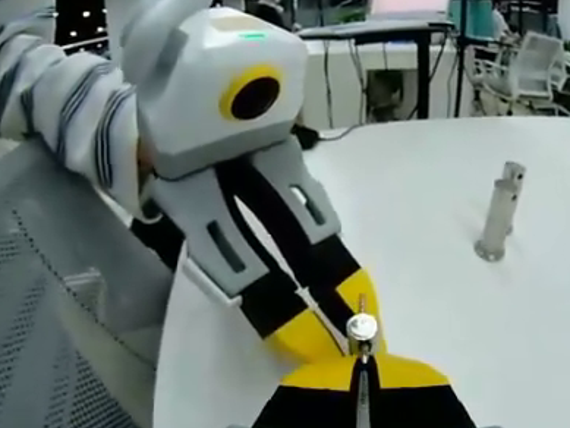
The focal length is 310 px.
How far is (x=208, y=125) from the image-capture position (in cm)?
12.3

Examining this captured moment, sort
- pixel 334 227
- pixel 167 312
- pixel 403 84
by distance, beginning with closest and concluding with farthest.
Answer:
pixel 334 227 < pixel 167 312 < pixel 403 84

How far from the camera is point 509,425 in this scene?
0.101 meters

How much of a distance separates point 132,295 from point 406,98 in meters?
2.286

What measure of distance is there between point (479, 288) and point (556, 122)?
0.544 metres

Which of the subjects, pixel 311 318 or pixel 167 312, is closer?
pixel 311 318

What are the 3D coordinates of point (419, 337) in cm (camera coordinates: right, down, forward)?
(7.9, 7.7, 16.6)

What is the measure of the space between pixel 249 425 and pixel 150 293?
0.460 ft

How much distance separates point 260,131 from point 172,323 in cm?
15.6

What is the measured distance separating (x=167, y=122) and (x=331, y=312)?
0.112 metres

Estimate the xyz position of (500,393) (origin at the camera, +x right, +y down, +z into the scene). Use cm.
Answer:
(11.1, 10.1, 11.9)

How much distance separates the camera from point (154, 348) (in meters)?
0.212

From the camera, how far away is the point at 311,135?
0.434 meters

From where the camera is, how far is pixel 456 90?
1.562 metres

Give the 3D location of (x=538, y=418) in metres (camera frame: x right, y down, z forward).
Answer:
(0.126, 0.113, 0.096)

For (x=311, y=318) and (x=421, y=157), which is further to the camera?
(x=421, y=157)

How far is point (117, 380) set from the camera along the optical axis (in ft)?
0.560

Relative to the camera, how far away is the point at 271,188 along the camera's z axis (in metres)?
0.157

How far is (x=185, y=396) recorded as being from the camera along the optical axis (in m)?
0.161

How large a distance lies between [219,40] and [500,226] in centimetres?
21.3

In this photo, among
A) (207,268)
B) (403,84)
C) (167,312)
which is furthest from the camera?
(403,84)

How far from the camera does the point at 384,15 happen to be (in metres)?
0.639
